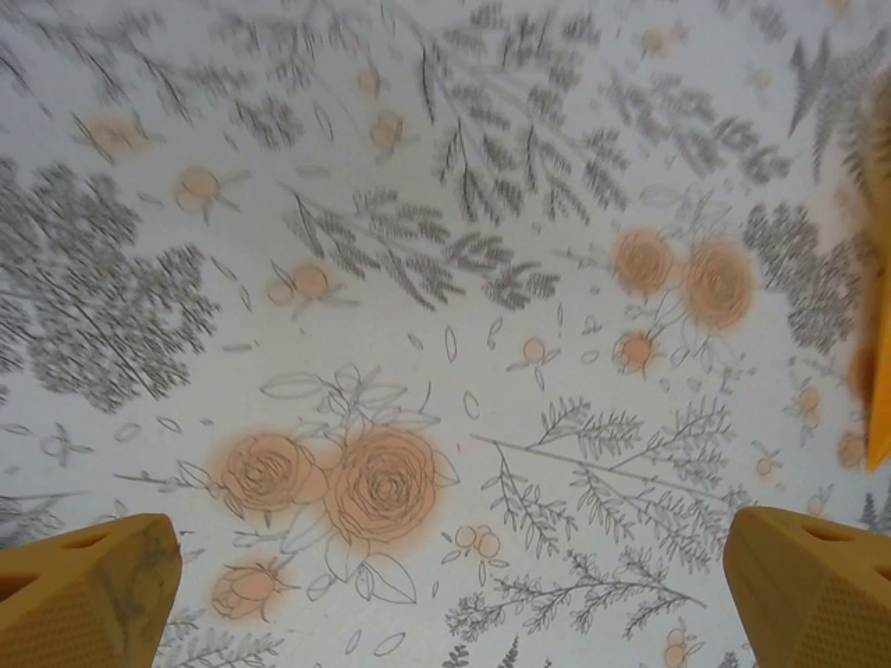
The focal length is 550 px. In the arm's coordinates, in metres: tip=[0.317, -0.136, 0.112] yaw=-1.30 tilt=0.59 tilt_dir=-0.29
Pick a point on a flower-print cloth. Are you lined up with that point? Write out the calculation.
Flower-print cloth: pixel (453, 302)
Where the gripper would land: (350, 449)
Offset right in the image ≈ 0.038 m
Offset up in the image ≈ 0.053 m
Image right, in the arm's axes = (cos(yaw), sin(yaw)) = (cos(-1.30), sin(-1.30)) = (0.267, -0.964)
Image up, in the arm's axes = (-sin(yaw), cos(yaw)) = (0.964, 0.267)
Move = offset right × image right + offset up × image up = 0.038 × (0.267, -0.964) + 0.053 × (0.964, 0.267) = (0.061, -0.022) m
Goal = tip + move = (0.317, -0.136) + (0.061, -0.022) = (0.378, -0.158) m
Length of the move = √(0.061² + (-0.022)²) = 0.065 m
Lined up (within 0.02 m)? 0.065 ≥ 0.02, so no
